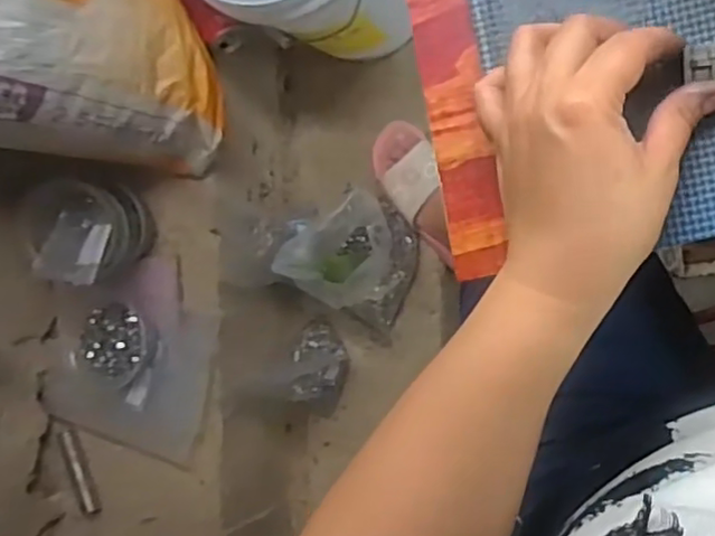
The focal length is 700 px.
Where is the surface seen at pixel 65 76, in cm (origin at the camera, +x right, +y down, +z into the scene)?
(-29.3, -20.1, 85.4)

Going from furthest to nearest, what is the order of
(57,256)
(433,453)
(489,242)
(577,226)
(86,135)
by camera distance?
(57,256) → (86,135) → (489,242) → (433,453) → (577,226)

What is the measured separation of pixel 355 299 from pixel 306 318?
17.3cm

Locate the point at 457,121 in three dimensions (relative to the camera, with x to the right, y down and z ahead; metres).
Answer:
(0.053, -0.075, 0.358)

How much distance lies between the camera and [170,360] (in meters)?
1.056

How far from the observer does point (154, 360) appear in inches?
41.22

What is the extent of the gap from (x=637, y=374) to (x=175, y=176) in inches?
29.07

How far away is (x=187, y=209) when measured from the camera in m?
1.046

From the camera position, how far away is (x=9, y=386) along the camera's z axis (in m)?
1.111

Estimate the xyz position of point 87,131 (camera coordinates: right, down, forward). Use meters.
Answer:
(-0.293, -0.155, 0.917)

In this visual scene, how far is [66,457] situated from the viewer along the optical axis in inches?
44.80

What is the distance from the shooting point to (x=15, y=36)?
0.827 meters

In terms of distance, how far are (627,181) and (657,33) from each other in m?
0.069

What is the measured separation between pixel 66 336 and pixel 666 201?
1.032m

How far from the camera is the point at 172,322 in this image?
3.433ft

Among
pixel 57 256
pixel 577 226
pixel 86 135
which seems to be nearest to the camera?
pixel 577 226

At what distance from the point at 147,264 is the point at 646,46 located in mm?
855

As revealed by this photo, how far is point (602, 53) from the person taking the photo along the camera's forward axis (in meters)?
0.274

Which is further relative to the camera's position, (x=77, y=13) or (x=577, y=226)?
(x=77, y=13)

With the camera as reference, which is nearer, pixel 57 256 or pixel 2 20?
pixel 2 20

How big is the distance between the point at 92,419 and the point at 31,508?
0.646ft

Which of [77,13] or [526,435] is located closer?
[526,435]

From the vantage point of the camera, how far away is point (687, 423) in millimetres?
366
